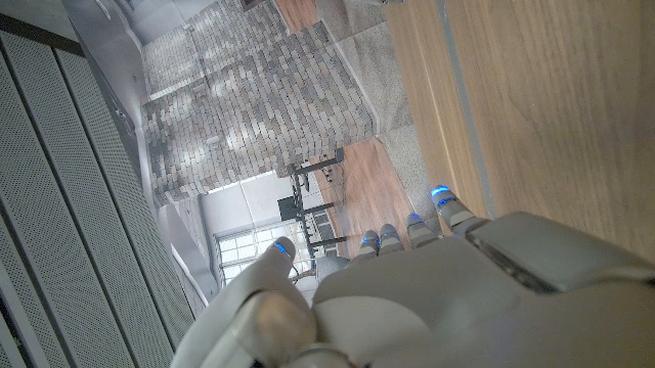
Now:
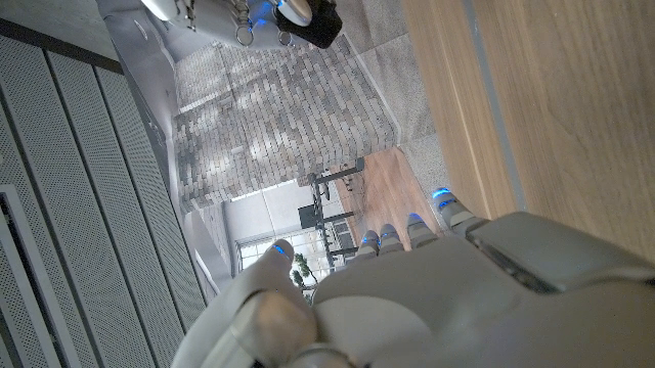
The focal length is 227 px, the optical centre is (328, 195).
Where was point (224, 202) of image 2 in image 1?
[200, 195]
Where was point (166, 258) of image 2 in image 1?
[142, 254]
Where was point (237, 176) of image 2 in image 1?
[214, 167]
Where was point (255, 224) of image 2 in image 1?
[233, 217]
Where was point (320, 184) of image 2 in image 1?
[300, 175]
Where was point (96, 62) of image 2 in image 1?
[56, 44]
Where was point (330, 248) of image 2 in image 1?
[310, 240]
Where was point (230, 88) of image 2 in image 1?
[204, 74]
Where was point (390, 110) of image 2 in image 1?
[369, 100]
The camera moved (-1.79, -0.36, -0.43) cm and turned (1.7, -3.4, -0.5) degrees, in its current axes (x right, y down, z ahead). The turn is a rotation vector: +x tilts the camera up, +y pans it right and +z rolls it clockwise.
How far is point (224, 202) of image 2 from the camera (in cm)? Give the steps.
Same point in image 1: (200, 195)
Lens distortion: small
Corrected for the turn = (200, 195) rotated by (-1.7, 3.4, 0.5) degrees = (217, 201)
Shift in x = 217 - 224 = -7 px, too small to triangulate
Estimated depth: about 71.8 cm
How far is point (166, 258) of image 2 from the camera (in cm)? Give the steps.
Same point in image 1: (142, 254)
Lens distortion: small
Corrected for the turn = (142, 254) rotated by (-1.7, 3.4, 0.5) degrees = (162, 257)
Shift in x = 162 - 166 = -4 px, too small to triangulate
Estimated depth: about 141.0 cm
